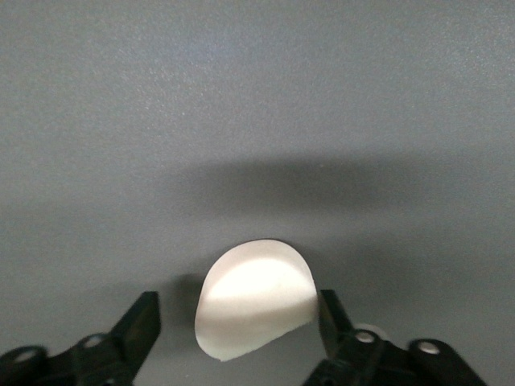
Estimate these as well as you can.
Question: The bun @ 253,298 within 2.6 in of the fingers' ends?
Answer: Yes

